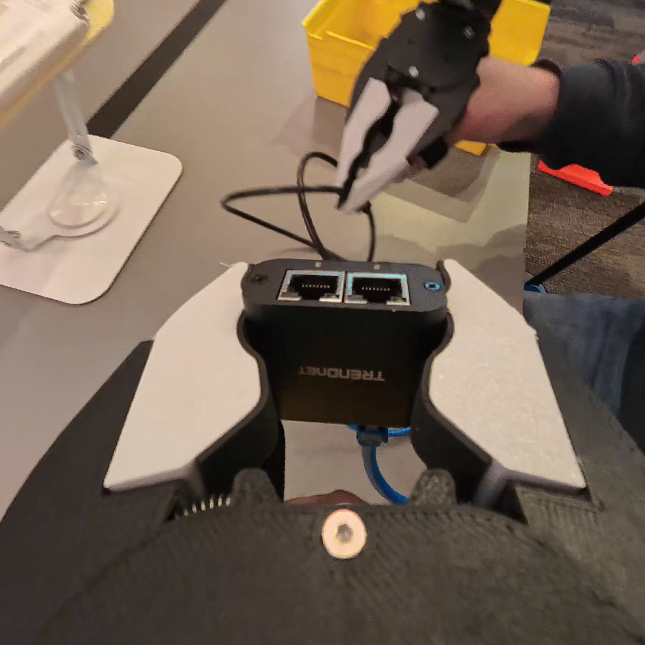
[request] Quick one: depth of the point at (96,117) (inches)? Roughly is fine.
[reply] 19 inches
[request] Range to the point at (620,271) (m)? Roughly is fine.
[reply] 1.18 meters
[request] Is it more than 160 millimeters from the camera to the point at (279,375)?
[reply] No
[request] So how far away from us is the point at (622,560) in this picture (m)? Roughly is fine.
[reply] 0.05 meters
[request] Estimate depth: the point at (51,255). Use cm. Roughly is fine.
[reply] 41 centimeters
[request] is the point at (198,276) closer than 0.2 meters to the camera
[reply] No
